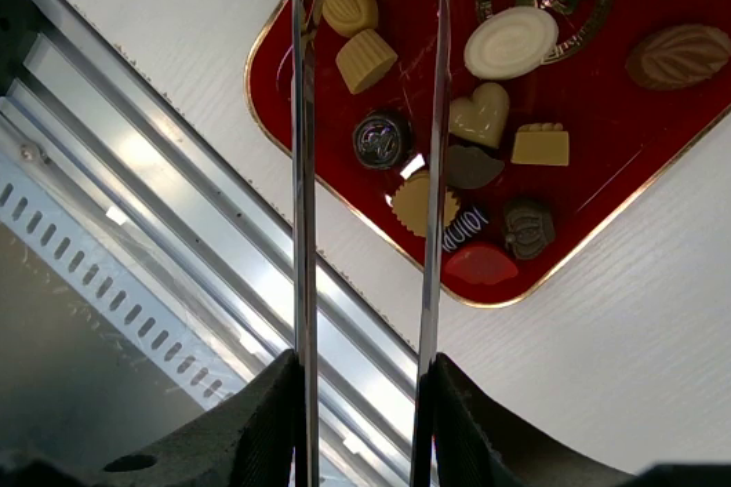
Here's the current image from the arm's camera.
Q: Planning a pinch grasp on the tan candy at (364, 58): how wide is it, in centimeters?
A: 2.3 cm
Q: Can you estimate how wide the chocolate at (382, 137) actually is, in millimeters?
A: 26 mm
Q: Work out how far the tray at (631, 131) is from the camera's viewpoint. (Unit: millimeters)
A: 233 mm
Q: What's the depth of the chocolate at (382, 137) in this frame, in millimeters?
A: 243 mm
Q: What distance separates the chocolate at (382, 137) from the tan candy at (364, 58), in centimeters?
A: 3.4 cm
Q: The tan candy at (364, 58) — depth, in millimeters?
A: 229 mm
